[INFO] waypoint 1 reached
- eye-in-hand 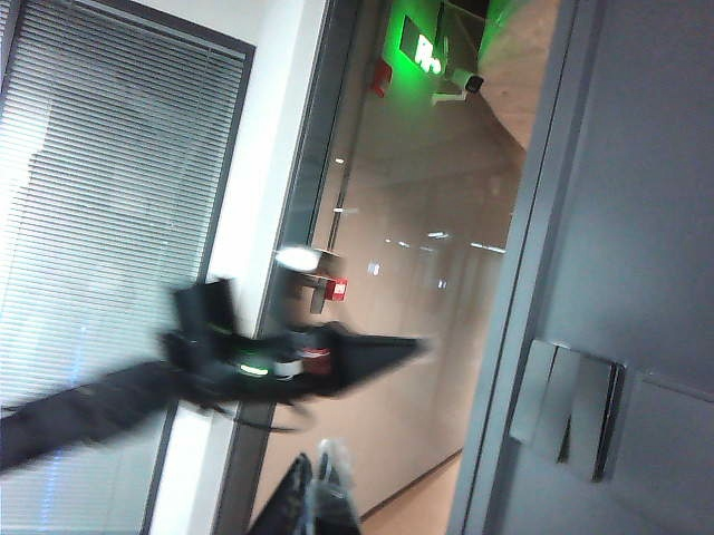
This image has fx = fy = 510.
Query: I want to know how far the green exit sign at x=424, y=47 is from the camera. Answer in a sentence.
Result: The picture puts the green exit sign at x=424, y=47 at a depth of 194.4 cm.
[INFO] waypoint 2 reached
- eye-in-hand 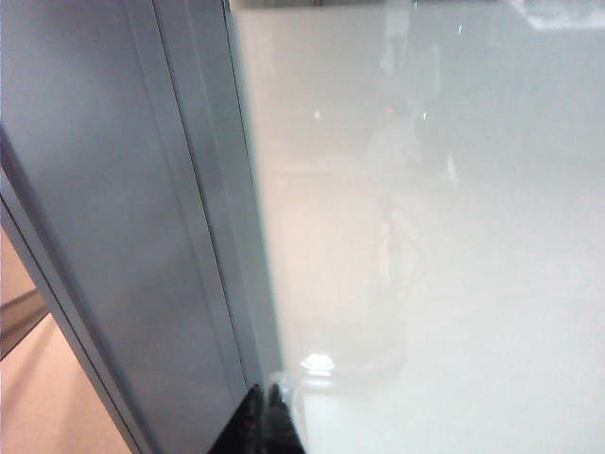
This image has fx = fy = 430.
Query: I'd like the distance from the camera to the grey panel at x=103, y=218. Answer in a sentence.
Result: The camera's distance to the grey panel at x=103, y=218 comes out to 48.5 cm.
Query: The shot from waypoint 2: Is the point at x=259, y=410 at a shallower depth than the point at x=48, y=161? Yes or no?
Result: yes
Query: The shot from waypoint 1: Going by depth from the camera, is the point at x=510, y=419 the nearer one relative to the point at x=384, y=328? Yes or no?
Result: yes
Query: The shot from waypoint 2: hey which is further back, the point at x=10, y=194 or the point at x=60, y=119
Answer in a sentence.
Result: Of the point at x=10, y=194 and the point at x=60, y=119, the more distant from the viewpoint is the point at x=10, y=194.
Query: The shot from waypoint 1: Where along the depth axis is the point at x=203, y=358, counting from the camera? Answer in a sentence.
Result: The picture puts the point at x=203, y=358 at a depth of 43.3 cm.
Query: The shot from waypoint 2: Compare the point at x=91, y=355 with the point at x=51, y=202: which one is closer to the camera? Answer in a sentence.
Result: Between the point at x=91, y=355 and the point at x=51, y=202, the one more in the foreground is the point at x=51, y=202.
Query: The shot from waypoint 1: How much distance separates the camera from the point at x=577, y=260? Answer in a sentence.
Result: The point at x=577, y=260 is at a depth of 39.5 cm.
